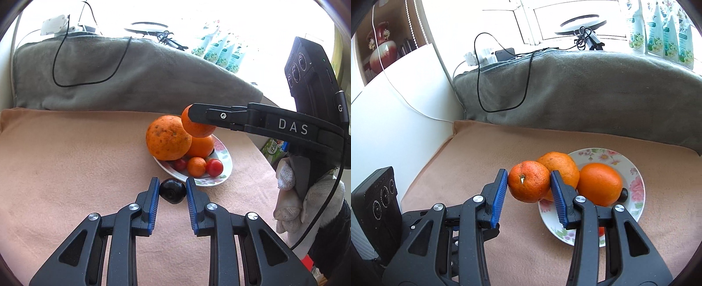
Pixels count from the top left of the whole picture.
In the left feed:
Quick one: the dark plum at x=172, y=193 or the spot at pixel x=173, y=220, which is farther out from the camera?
spot at pixel x=173, y=220
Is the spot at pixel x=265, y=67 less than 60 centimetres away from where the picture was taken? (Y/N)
N
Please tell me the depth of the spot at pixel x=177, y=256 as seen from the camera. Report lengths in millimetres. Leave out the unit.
130
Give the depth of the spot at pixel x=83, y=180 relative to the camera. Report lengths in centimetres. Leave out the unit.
16.9
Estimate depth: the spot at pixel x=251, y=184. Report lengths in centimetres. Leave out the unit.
27.5
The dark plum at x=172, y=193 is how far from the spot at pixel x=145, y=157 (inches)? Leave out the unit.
5.8
